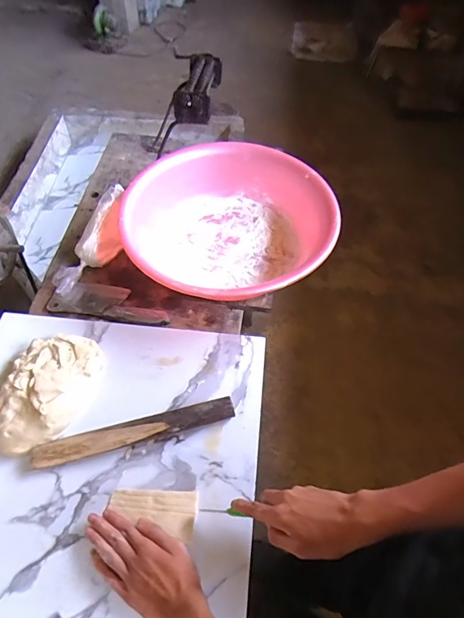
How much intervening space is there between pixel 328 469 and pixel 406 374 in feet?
1.905

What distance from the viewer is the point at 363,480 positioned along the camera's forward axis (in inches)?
55.35

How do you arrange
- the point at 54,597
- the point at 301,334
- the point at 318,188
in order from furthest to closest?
the point at 301,334, the point at 318,188, the point at 54,597

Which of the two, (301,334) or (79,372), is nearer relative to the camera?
(79,372)

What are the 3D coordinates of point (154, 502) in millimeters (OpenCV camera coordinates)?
(-111, 278, 569)

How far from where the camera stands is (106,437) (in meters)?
0.593

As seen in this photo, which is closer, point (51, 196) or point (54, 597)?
point (54, 597)

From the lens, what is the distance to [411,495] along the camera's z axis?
41.5 centimetres

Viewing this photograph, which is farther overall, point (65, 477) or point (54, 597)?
point (65, 477)

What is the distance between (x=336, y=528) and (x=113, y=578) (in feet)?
0.952

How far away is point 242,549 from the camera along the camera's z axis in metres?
0.541

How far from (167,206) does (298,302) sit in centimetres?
97.5

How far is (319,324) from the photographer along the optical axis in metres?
1.794

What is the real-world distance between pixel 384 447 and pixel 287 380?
43.6 centimetres

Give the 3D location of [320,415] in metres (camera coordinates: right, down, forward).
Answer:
(0.343, 0.416, 1.541)

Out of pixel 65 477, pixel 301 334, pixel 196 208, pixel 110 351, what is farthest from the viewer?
pixel 301 334

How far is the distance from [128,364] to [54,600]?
0.336 m

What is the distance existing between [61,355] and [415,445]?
1.363 m

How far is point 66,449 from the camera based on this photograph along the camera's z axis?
59.3 centimetres

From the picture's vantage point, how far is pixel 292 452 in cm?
145.5

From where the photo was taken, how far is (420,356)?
177.1 centimetres

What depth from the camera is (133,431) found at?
1.965 ft

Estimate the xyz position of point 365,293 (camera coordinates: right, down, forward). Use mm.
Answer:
(642, -72, 1897)
